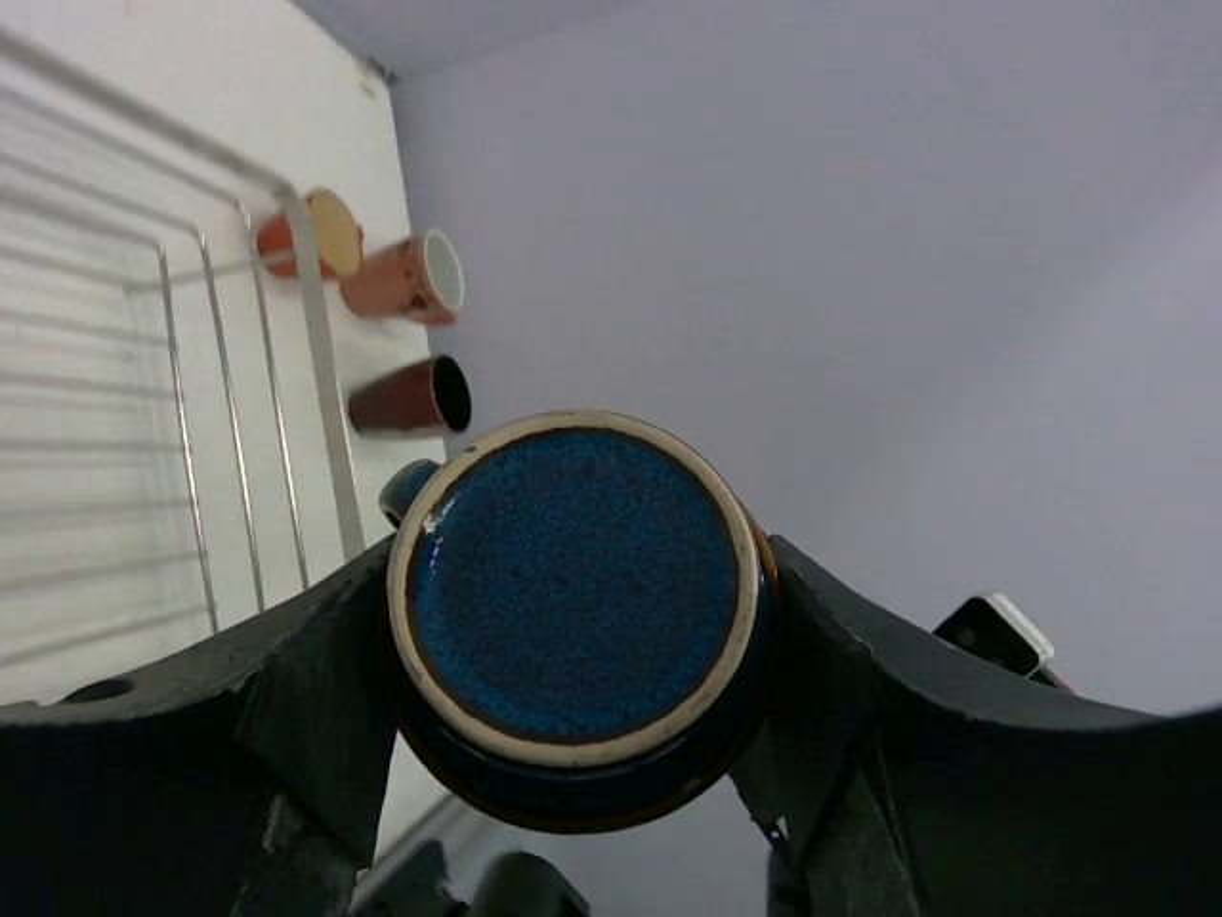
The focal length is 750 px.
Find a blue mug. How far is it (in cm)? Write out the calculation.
Position in the image: (579, 631)
Endpoints: (576, 411), (582, 829)
Size in pixels = √((582 − 576)² + (829 − 411)²) = 418 px
True size ≈ 5.7 cm
Distance = focal length × true size / size in pixels = 750 × 5.7 / 418 = 10.2 cm
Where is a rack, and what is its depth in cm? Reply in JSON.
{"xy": [149, 463], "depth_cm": 41.4}
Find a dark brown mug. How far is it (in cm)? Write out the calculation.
Position in the image: (422, 396)
Endpoints: (352, 394), (468, 394)
Size in pixels = 468 − 352 = 116 px
True size ≈ 9.5 cm
Distance = focal length × true size / size in pixels = 750 × 9.5 / 116 = 61.4 cm
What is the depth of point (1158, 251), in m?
0.660
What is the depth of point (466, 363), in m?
0.814
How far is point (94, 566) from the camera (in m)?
0.373
